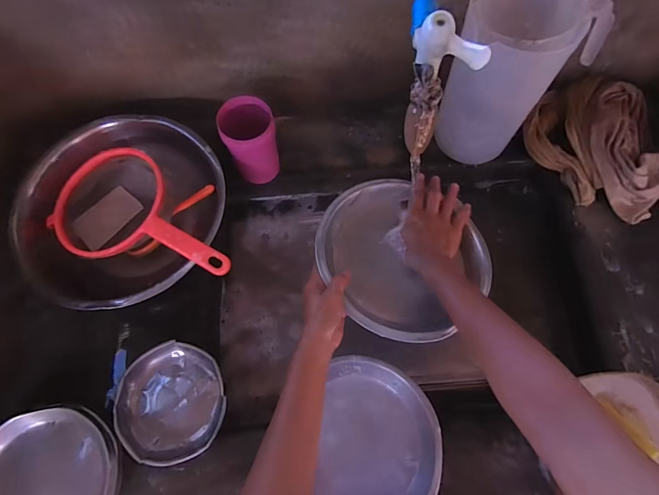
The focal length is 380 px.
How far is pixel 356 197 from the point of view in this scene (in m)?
0.532

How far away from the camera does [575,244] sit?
2.152 ft

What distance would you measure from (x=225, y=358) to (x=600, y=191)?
72.1cm

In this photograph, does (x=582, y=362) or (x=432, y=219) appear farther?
(x=582, y=362)

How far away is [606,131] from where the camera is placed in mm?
626

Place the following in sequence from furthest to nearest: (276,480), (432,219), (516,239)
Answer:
(516,239) > (432,219) > (276,480)

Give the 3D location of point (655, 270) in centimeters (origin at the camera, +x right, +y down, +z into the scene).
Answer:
(54.6, 3.8, 63.0)

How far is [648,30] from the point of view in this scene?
61.0 cm

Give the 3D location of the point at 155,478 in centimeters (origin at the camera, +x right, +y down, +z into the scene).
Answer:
(-25.0, 33.2, 54.0)

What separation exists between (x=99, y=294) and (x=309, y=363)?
1.312ft

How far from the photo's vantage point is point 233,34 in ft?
1.886

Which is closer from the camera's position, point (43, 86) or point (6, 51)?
point (6, 51)

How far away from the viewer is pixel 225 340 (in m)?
0.670

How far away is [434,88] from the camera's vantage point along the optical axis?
0.349 m

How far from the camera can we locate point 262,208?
759 millimetres

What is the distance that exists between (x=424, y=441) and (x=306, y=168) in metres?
0.524

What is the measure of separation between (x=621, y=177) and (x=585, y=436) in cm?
52.3

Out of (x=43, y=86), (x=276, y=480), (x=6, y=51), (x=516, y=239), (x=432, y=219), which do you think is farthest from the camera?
(x=516, y=239)

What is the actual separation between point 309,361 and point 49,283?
461 mm

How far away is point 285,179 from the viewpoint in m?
0.778

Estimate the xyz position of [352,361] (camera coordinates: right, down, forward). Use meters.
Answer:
(0.034, 0.171, 0.565)

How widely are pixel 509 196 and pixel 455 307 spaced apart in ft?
1.474

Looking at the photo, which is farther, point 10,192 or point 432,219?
point 10,192
